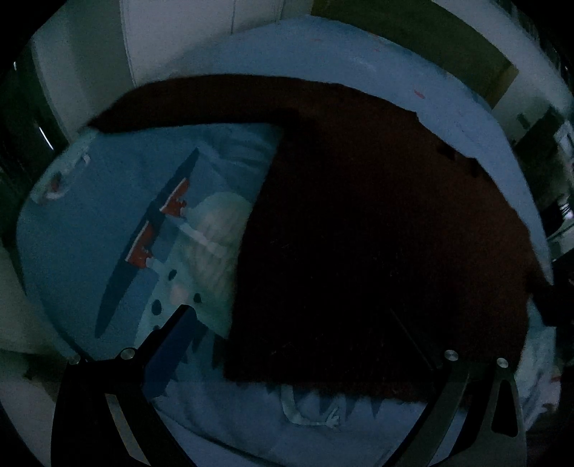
Can you tell me which is farther away, pixel column 398, row 120 or pixel column 369, row 419?
pixel column 398, row 120

Is pixel column 231, row 330 in front of pixel column 326, row 97, as seen from the camera?
yes

Kindly provide the distance between pixel column 369, row 419 and pixel column 146, row 298. (in centimetres)
approximately 23.0 cm

From where this photo was taken, how far away is pixel column 146, row 298? (in centimetres)
approximately 16.3 cm

Which is more close to camera, pixel column 273, row 129 or pixel column 125, row 340?
pixel column 125, row 340

how far away is pixel column 398, row 120 from pixel column 326, row 97
(in centimetres)
approximately 12.7 cm

